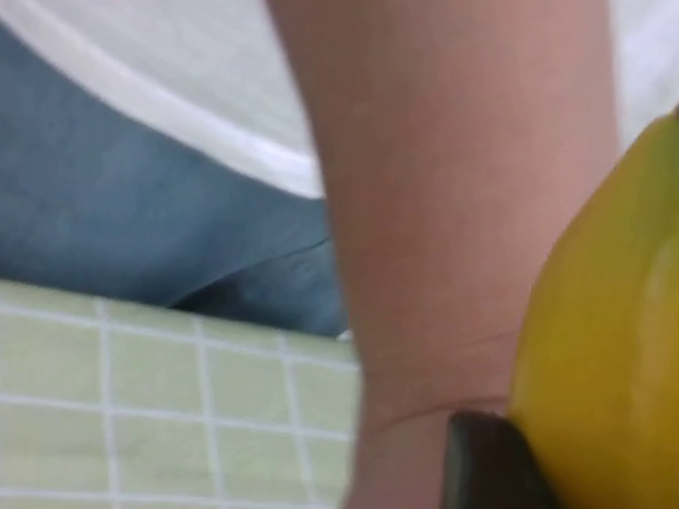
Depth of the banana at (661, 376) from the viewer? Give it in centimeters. 8.8 centimeters
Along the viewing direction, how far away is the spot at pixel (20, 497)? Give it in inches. 13.5 inches
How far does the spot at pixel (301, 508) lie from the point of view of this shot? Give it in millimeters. 416 millimeters
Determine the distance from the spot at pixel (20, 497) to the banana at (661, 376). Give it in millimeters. 309 millimeters
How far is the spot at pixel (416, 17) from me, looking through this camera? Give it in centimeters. 18.4 centimeters
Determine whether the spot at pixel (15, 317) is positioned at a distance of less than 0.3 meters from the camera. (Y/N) N
